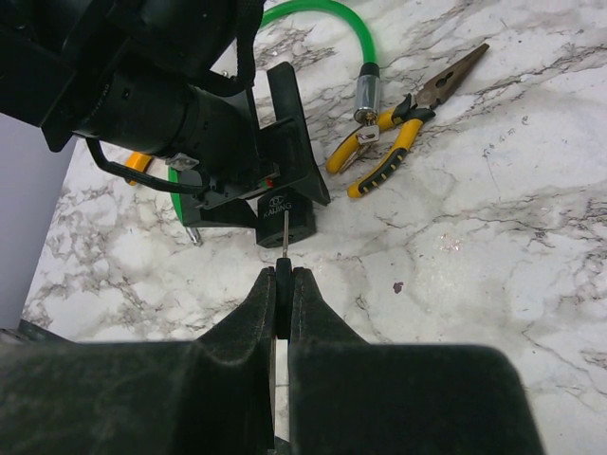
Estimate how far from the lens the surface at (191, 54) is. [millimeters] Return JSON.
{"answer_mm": 191}
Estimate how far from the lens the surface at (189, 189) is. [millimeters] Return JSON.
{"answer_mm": 269}
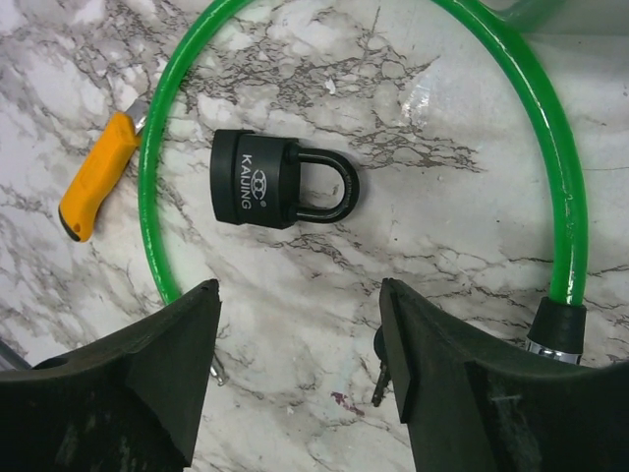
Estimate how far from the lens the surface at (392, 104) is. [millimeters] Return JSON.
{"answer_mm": 199}
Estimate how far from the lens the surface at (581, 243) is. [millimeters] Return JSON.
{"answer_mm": 159}
